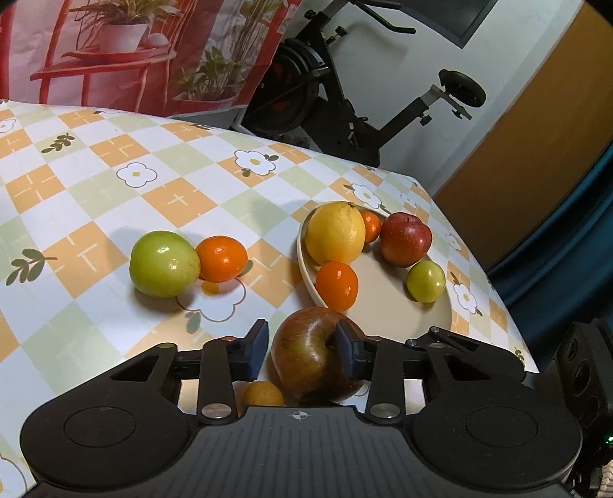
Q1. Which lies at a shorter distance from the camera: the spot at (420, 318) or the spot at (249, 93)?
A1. the spot at (420, 318)

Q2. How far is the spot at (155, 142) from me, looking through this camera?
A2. 11.4 inches

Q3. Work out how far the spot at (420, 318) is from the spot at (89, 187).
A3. 14.3 inches

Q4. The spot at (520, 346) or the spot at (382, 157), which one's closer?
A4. the spot at (520, 346)

